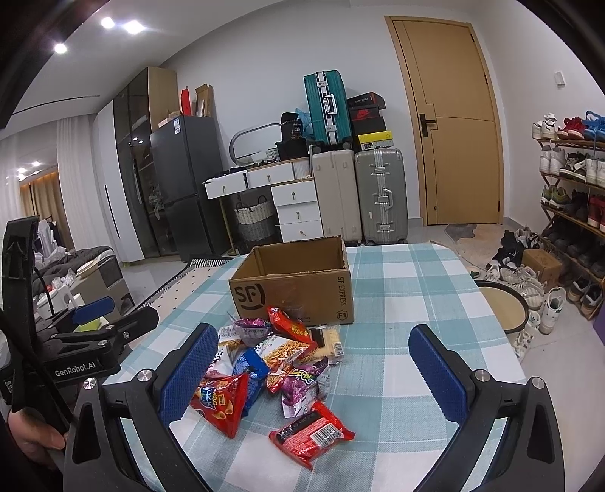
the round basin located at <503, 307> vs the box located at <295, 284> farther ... round basin
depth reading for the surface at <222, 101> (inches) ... 75.6
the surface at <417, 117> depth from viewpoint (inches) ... 64.3
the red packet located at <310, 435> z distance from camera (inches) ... 7.3
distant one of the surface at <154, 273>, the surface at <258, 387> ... surface at <154, 273>
